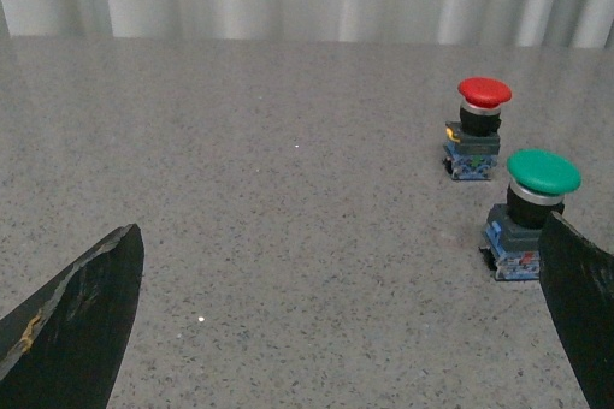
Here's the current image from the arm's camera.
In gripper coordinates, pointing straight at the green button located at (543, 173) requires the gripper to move down.
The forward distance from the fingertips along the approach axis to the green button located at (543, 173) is 0.136 m.
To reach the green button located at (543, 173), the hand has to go right.
